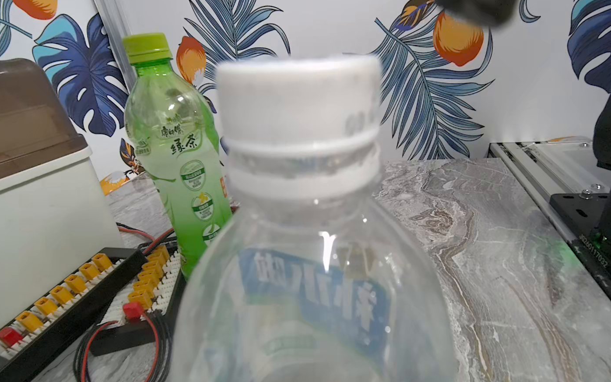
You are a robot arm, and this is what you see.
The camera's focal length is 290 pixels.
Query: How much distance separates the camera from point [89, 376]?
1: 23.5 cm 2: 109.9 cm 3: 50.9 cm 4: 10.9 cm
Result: 1
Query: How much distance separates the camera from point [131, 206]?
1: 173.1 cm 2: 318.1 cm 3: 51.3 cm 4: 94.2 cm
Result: 3
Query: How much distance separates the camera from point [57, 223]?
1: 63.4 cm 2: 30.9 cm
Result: 2
